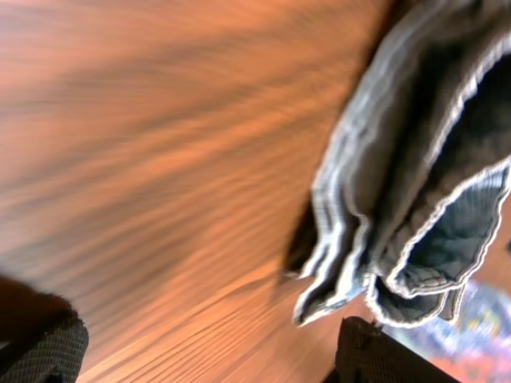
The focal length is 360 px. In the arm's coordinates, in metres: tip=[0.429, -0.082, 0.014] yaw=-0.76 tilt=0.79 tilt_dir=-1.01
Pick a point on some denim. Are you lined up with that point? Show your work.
Denim: pixel (455, 109)
Spot straight below the gripper: (145, 273)
Gap right in the picture ≈ 0.132 m
Gap up in the picture ≈ 0.028 m
Picture right, in the arm's axes = (cos(yaw), sin(yaw)) = (cos(-0.76), sin(-0.76)) = (0.725, -0.689)
Picture up, in the arm's axes = (-sin(yaw), cos(yaw)) = (0.689, 0.725)
Move = gap right × picture right + gap up × picture up = 0.132 × (0.725, -0.689) + 0.028 × (0.689, 0.725) = (0.115, -0.071) m
New position = tip + move = (0.429, -0.082) + (0.115, -0.071) = (0.544, -0.153) m
Length of the move = √(0.115² + (-0.071)²) = 0.135 m
Lined up (within 0.02 m)? 0.135 ≥ 0.02, so no
